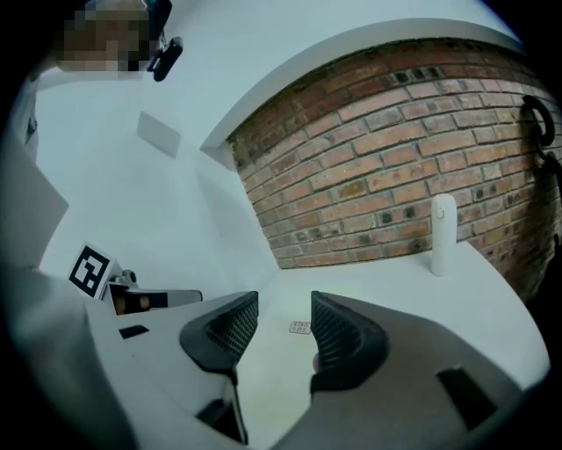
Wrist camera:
Depth of the label at (300, 328) from the viewer? [inches] Number only.
=> 12.7
Depth of the point at (212, 234) from the viewer? [inches] Number only.
=> 19.5
Depth of the point at (238, 215) from the viewer? [inches] Number only.
=> 23.5
Depth of the point at (227, 274) from the viewer? [inches] Number only.
=> 19.7
Depth of the point at (302, 221) from the viewer? [inches] Number only.
=> 21.6
Depth of the point at (268, 330) from the viewer? [inches] Number only.
=> 13.6
